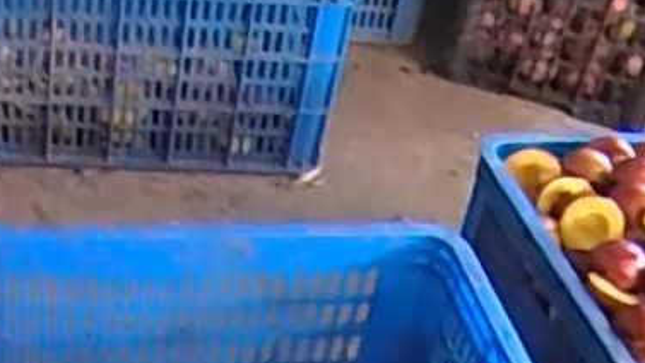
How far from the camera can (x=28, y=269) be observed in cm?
88.7

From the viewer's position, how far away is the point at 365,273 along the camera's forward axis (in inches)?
39.34

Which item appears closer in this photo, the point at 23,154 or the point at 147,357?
the point at 147,357

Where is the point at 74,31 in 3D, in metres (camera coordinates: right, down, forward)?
(-0.309, -0.187, 1.360)

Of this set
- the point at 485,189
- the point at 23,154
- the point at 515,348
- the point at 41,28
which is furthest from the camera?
the point at 23,154

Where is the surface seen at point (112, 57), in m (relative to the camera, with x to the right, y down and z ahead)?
(-0.262, -0.155, 1.363)

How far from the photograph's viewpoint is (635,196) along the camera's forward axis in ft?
3.32

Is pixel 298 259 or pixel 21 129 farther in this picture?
pixel 21 129

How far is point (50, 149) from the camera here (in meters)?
1.46

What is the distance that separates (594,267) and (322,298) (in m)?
0.26

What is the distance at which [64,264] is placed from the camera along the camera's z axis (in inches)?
35.01

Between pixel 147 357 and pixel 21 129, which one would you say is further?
pixel 21 129

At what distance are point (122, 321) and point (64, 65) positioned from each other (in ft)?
1.69

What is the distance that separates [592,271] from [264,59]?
564mm

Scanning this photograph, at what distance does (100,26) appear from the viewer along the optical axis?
4.432 ft

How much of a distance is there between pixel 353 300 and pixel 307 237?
11.0cm

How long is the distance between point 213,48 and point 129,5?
139mm

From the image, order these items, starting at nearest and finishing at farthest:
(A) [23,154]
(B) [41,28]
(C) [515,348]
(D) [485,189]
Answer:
(C) [515,348], (D) [485,189], (B) [41,28], (A) [23,154]

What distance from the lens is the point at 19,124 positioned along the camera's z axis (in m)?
1.42

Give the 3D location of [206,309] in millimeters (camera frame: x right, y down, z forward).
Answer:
(-103, 113, 976)

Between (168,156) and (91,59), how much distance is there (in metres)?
0.19

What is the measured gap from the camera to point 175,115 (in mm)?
1476

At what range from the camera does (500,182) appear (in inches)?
43.78
